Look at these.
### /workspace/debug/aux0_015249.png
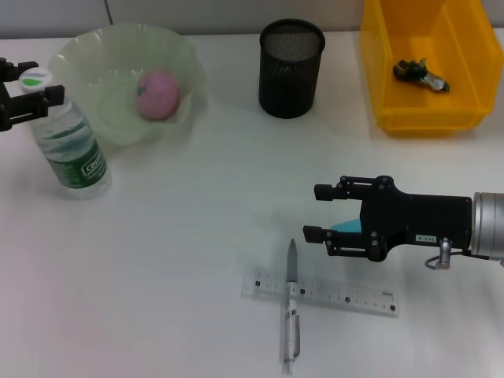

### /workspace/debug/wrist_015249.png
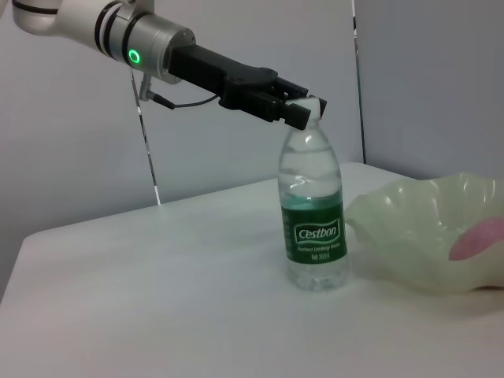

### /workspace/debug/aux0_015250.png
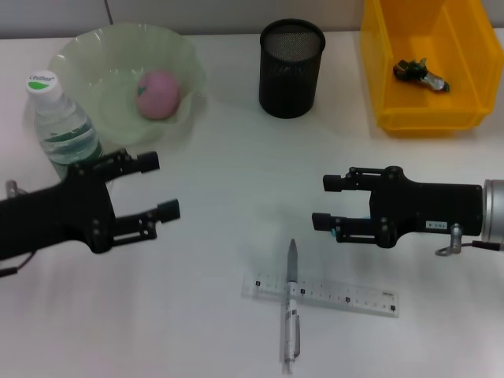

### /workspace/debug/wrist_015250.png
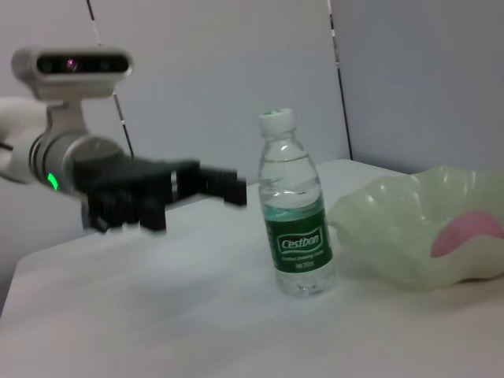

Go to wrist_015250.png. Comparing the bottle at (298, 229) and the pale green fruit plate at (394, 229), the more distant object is the pale green fruit plate.
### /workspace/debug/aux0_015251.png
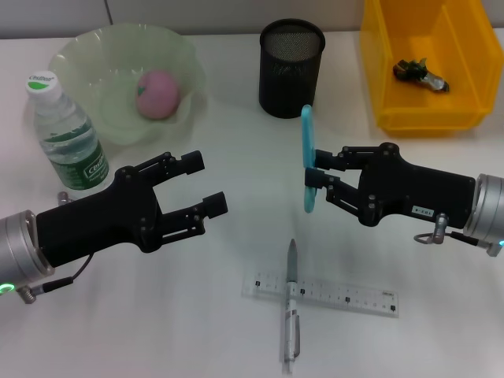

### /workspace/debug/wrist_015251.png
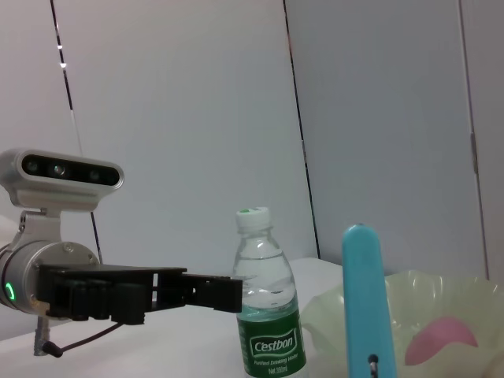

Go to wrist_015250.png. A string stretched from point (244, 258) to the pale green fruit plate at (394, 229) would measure 17.9 centimetres.
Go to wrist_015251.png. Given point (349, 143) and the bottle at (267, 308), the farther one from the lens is point (349, 143).
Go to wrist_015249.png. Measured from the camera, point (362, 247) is 53.9 centimetres away.
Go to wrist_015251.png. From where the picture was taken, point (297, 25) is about 87.0 centimetres away.
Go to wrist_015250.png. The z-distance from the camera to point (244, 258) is 58.1 centimetres.
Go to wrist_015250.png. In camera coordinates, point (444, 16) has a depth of 61.5 centimetres.
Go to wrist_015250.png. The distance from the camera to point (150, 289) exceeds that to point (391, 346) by 18.6 centimetres.
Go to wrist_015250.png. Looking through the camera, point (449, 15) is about 60.5 centimetres away.
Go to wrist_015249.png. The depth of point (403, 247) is 39.6 centimetres.
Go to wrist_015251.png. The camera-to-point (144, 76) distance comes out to 81.2 centimetres.
